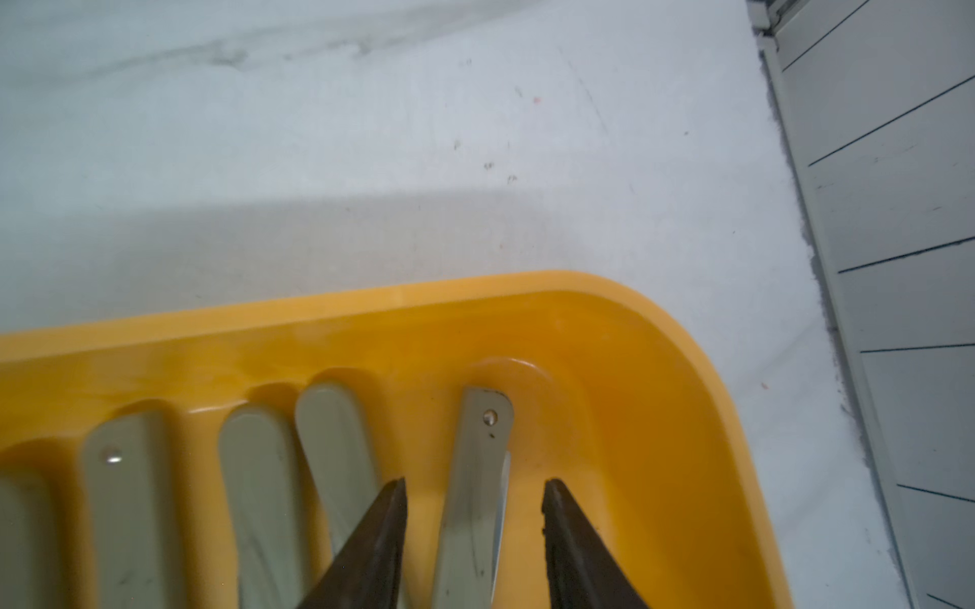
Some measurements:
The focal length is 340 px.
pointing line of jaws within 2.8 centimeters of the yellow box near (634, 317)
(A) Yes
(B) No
B
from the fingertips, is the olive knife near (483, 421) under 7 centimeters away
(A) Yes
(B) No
A
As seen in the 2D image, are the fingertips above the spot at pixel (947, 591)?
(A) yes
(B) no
A
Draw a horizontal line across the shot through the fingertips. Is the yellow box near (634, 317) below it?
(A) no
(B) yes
A
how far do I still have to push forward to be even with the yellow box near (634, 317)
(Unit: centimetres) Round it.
2 centimeters
